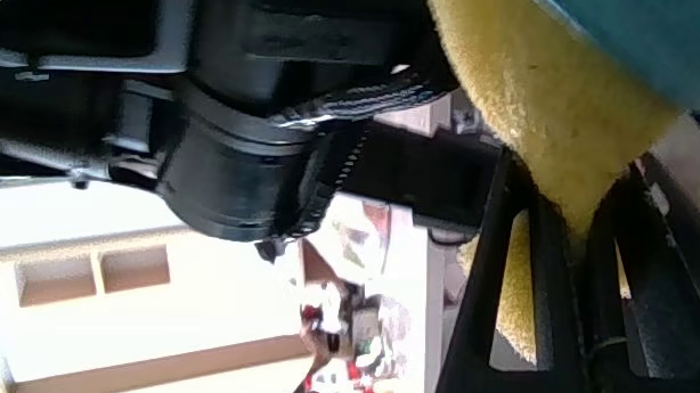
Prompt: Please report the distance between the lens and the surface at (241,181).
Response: Approx. 0.23 meters.

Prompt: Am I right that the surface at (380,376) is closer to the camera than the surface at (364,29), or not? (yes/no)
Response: No.

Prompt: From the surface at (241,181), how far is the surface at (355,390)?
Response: Approx. 1.81 meters.

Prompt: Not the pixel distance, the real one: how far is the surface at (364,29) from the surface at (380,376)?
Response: Approx. 1.91 meters.

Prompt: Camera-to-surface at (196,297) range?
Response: Approx. 5.67 meters.

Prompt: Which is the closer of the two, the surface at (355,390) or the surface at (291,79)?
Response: The surface at (291,79).

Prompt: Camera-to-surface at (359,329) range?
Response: Approx. 2.07 meters.

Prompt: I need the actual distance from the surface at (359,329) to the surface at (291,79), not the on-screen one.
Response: Approx. 1.91 meters.

